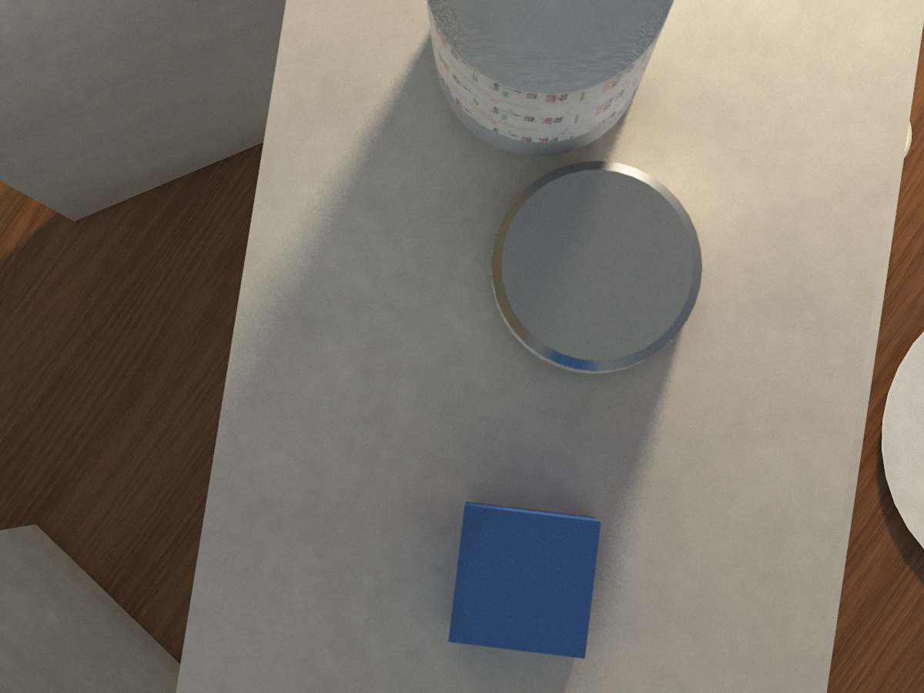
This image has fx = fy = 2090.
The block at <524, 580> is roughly 2.1 inches across.
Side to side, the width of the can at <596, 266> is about 3.3 inches.
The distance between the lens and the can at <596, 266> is 33.1 inches.
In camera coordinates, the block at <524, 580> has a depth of 32.1 inches.
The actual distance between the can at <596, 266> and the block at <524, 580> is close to 5.1 inches.
